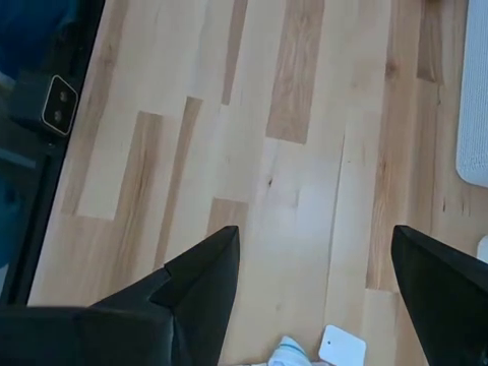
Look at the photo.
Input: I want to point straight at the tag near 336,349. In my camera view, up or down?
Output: Down from the camera's view.
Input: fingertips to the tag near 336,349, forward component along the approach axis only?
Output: Roughly 16.5 centimeters.
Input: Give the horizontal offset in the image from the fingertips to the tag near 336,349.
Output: 4.7 centimeters to the right or so.
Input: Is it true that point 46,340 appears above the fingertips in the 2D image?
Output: No.
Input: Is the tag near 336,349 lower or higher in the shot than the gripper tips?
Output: The tag near 336,349 is lower in the shot.
